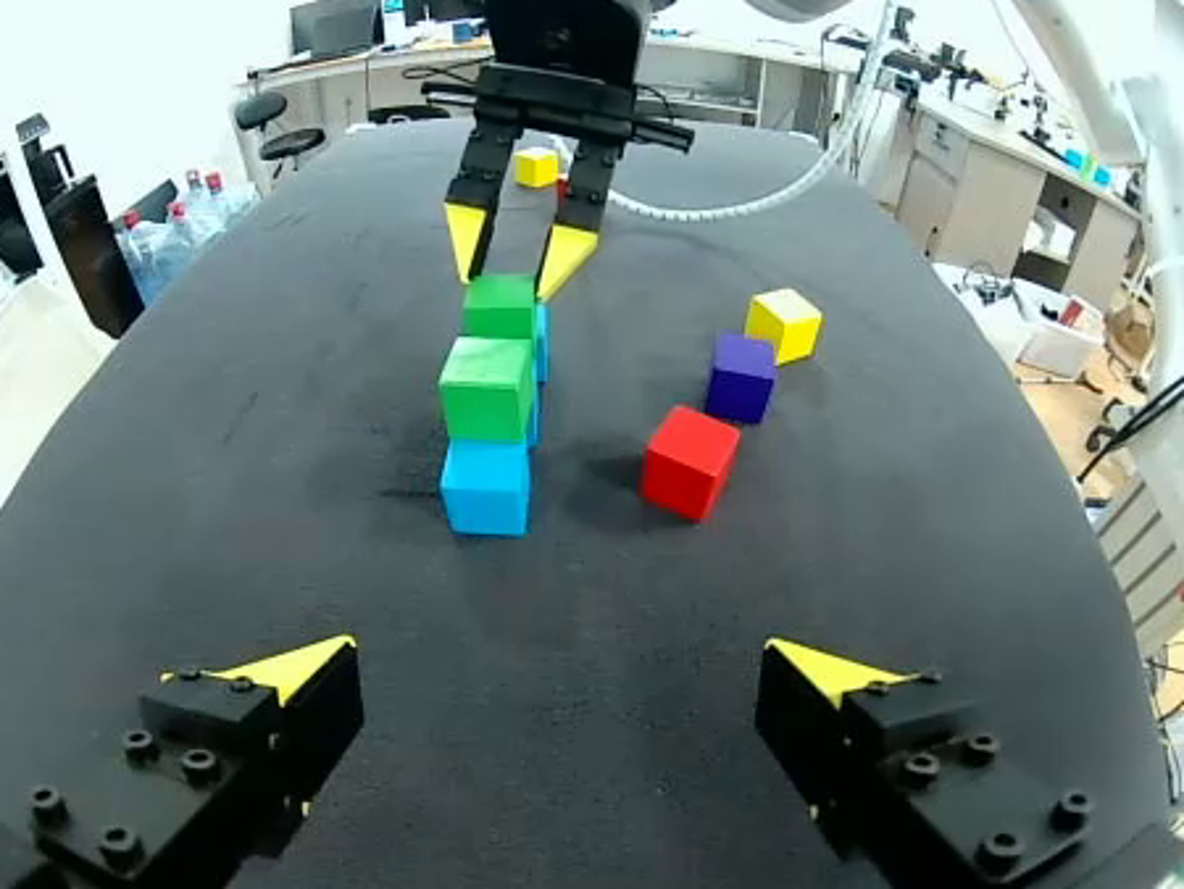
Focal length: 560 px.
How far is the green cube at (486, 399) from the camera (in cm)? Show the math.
Real span ~ 3.8 cm
Edge pixels: (486, 340), (486, 440)
Span in the image = 440 - 340 = 100 px
Distance = focal length * real span / span in the image = 560 * 3.8 / 100 = 21.3 cm
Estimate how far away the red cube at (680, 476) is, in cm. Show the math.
Real span ~ 4.1 cm
Edge pixels: (667, 509), (706, 417)
Span in the image = sqrt((706 - 667)**2 + (509 - 417)**2) = 100 px
Distance = focal length * real span / span in the image = 560 * 4.1 / 100 = 23.0 cm
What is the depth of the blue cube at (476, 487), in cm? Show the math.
Real span ~ 3.3 cm
Edge pixels: (440, 485), (529, 490)
Span in the image = sqrt((529 - 440)**2 + (490 - 485)**2) = 89 px
Distance = focal length * real span / span in the image = 560 * 3.3 / 89 = 20.8 cm
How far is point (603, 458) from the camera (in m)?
0.251
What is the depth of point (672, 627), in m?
0.194
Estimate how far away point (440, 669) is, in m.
0.183
